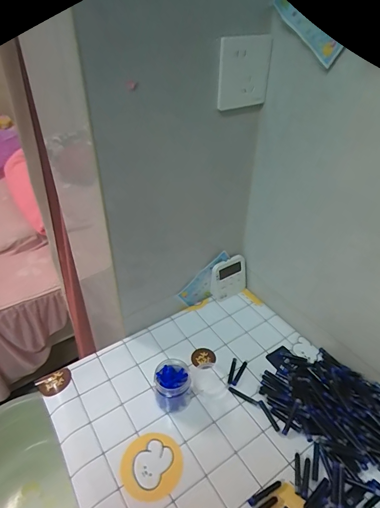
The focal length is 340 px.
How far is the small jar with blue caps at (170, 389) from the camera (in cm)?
48.4
